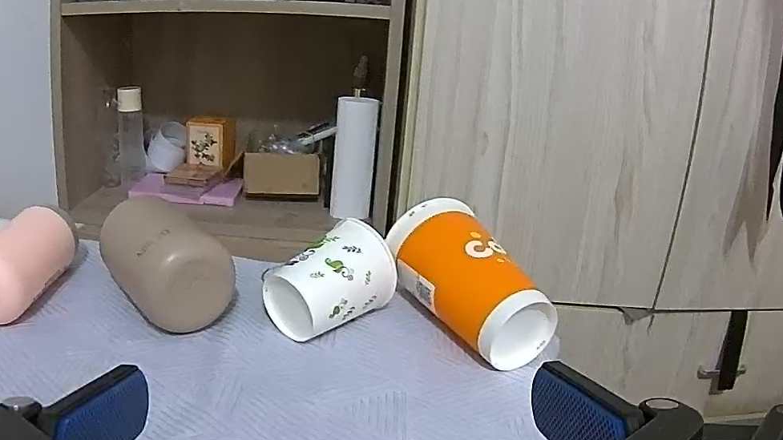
> If a strip of tape covers one side edge of the picture far enough to hide the orange paper cup near (470, 288) but not the white paper cup near (331, 280), which edge is it on: left or right?
a) left b) right
b
> From the camera's view, which way should the white paper cup near (331, 280) be slid if it is meant to get closer to the orange paper cup near (470, 288) sideways: right or left?
a) right b) left
a
